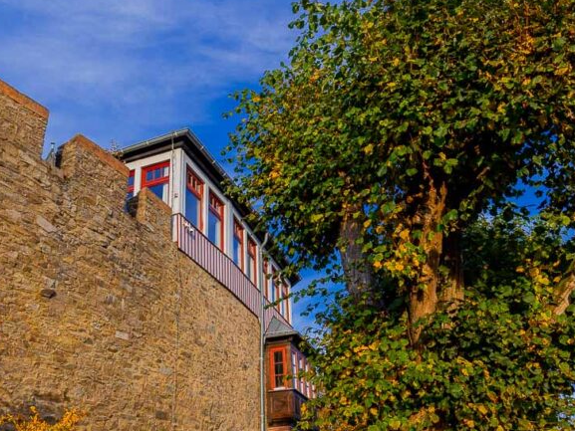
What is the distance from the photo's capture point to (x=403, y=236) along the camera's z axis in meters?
6.40

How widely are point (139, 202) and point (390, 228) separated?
23.3 feet

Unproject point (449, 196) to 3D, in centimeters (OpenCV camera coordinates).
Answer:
(202, -22, 744)

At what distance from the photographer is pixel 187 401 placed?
41.2 ft

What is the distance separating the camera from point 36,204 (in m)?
9.62

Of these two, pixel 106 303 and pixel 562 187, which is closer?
pixel 562 187

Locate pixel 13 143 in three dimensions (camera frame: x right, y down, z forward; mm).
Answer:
(-4416, -1141, 9513)

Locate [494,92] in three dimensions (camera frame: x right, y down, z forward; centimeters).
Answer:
(213, -126, 618)

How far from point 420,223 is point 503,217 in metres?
1.40

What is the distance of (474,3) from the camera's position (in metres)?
6.61

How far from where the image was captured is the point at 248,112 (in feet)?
31.4

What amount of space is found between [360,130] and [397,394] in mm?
3080

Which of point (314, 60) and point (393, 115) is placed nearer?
point (393, 115)

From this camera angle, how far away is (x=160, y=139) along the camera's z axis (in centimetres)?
1613

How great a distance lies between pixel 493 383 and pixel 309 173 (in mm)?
3505

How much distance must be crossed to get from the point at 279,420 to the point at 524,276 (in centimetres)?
1162

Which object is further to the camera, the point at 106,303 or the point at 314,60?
the point at 106,303

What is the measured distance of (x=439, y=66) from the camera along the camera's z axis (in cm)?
656

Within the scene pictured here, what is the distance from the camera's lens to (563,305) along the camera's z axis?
6.58 m

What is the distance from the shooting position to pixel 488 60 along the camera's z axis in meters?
6.45

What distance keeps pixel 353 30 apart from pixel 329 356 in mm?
4104

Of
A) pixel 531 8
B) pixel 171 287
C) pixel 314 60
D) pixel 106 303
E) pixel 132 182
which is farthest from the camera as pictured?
pixel 132 182

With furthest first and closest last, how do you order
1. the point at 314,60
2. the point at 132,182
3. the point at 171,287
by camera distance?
the point at 132,182
the point at 171,287
the point at 314,60
